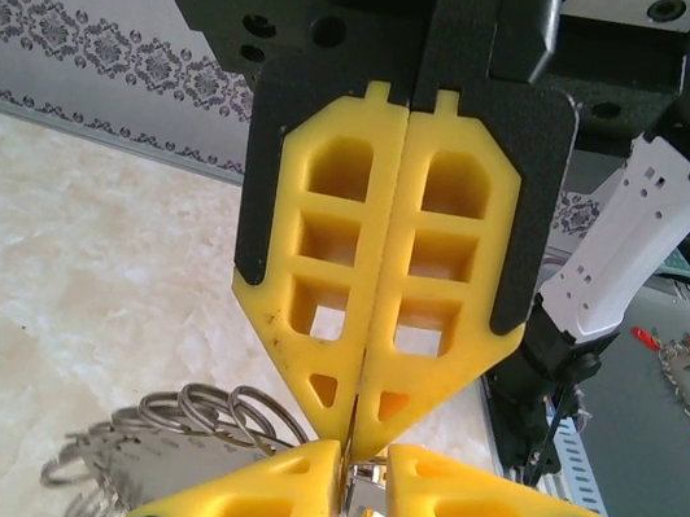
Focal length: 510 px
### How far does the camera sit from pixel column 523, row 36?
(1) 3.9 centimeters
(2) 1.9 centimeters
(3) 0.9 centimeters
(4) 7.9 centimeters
(4)

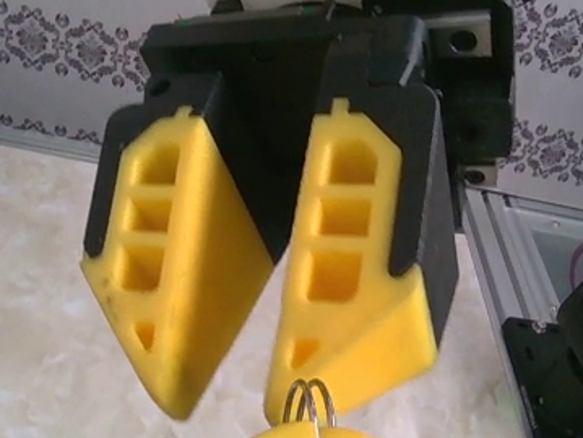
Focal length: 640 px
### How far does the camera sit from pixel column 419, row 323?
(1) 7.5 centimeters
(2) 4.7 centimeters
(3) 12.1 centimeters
(3)

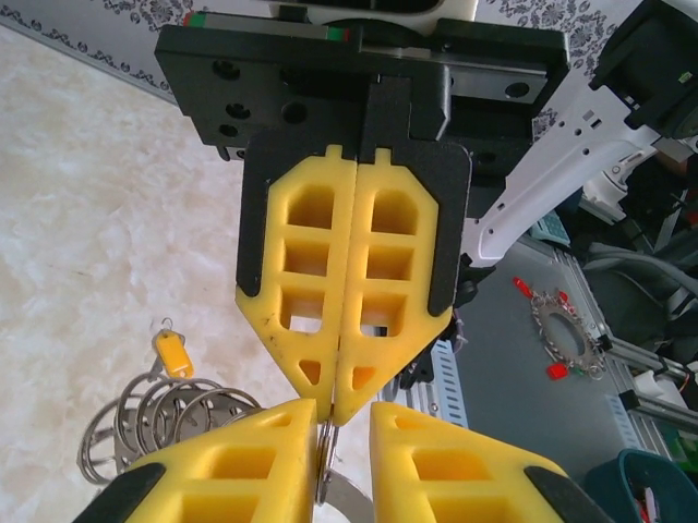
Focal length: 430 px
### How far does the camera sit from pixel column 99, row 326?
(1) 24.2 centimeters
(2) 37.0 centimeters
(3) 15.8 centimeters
(2)

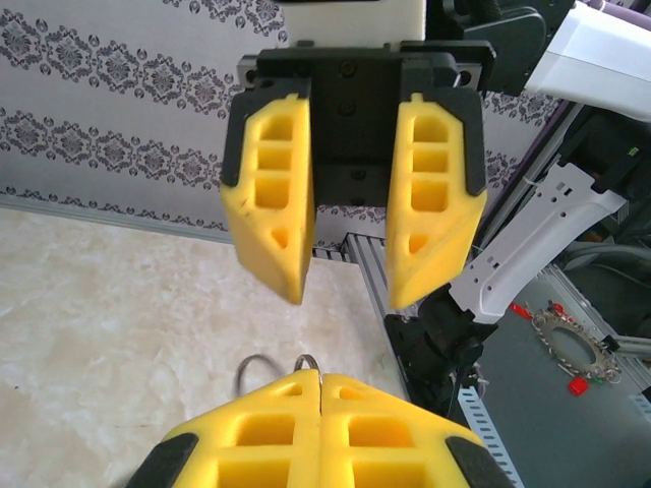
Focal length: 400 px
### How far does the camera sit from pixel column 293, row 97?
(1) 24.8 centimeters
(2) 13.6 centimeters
(2)

